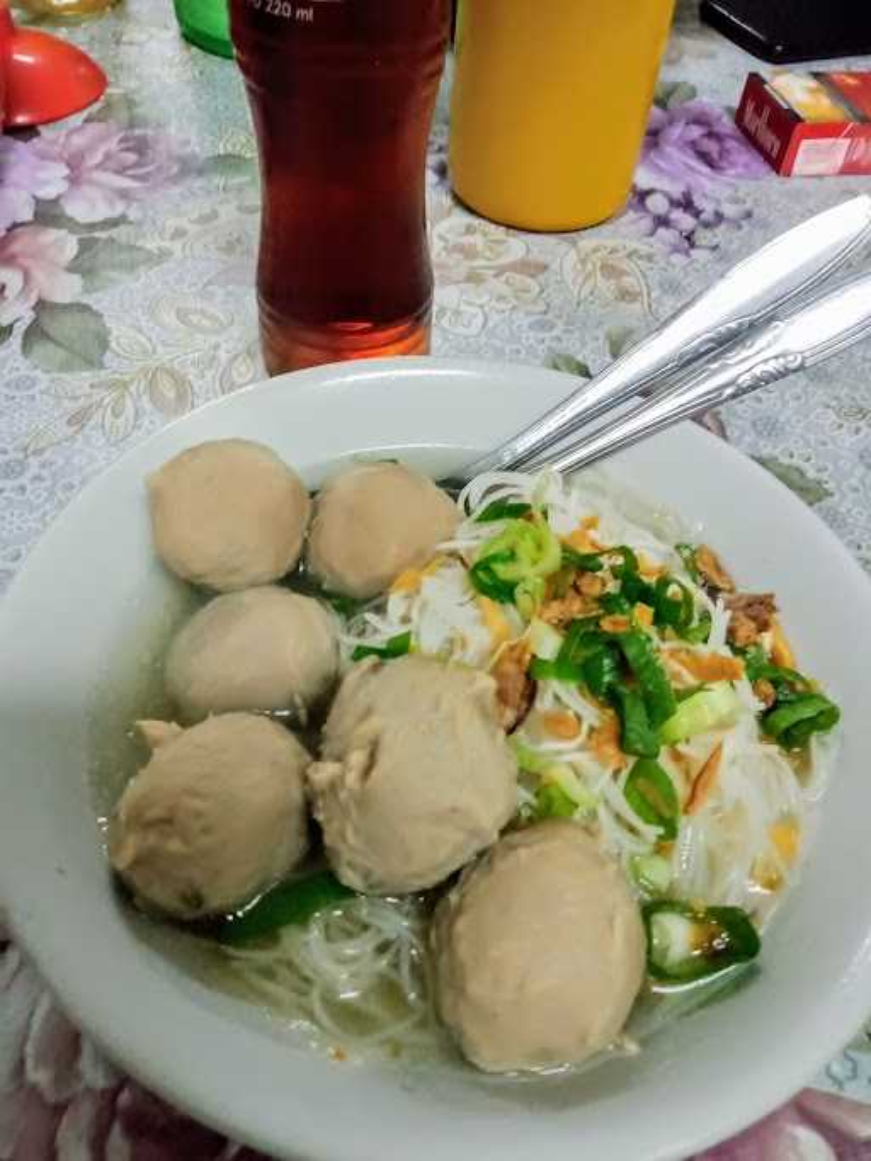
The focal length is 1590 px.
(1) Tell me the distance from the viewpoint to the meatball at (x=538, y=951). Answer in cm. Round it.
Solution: 29
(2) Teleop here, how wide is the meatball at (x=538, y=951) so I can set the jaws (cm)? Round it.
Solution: 4
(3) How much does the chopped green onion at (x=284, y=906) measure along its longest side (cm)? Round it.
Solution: 3
